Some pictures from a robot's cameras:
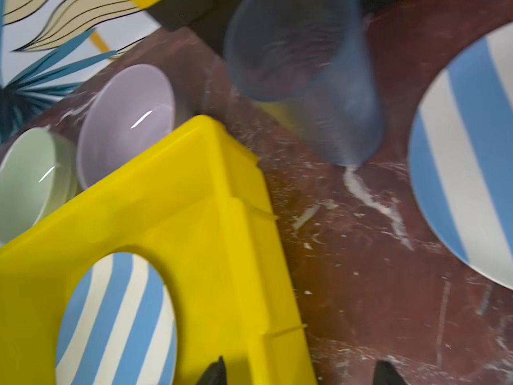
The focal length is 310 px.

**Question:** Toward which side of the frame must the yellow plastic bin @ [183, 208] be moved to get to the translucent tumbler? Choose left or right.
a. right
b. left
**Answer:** a

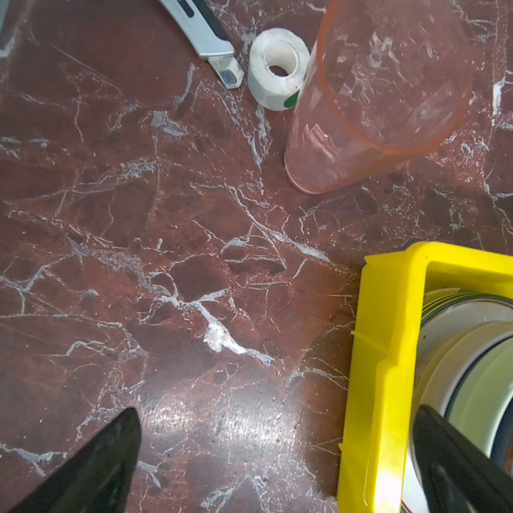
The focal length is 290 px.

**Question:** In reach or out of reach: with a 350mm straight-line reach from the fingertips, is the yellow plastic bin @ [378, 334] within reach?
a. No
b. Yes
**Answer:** b

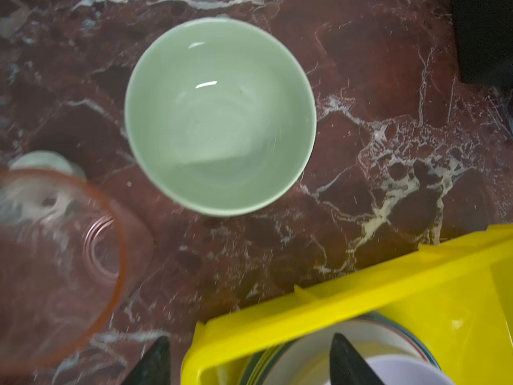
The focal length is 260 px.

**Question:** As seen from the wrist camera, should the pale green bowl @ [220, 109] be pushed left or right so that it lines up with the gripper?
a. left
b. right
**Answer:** b

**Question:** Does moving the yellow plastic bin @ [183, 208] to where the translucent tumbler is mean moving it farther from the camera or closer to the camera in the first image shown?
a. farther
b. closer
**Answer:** b

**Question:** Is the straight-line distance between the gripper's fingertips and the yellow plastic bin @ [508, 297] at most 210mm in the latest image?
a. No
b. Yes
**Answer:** a

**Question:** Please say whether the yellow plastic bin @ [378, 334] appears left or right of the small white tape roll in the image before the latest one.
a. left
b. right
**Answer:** b

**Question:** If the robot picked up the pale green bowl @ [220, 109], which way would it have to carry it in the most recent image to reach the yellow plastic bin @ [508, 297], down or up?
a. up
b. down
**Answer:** b

